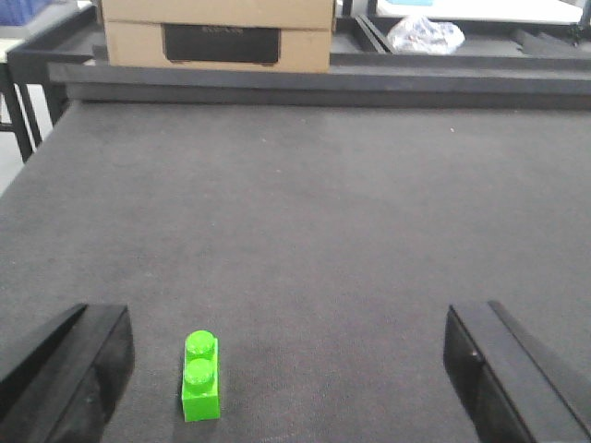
Which of these is closer to the viewer: the surface at (152, 388) or the surface at (348, 264)? Answer in JSON.
=> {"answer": "surface at (152, 388)"}
From the camera, how far is the surface at (110, 175)? Use centimeters. Answer in JSON.
=> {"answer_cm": 73.0}
Roughly how far is the surface at (316, 311) from the surface at (152, 388) in the actual scene? Use centimeters. Answer in JSON.
=> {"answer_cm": 19.1}
What depth does the camera see the surface at (524, 222) at? Use centimeters. Answer in JSON.
=> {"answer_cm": 69.0}
Please compute the straight-line distance between the surface at (495, 56) and the surface at (149, 398). Use centimeters. Answer in JSON.
=> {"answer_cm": 113.9}
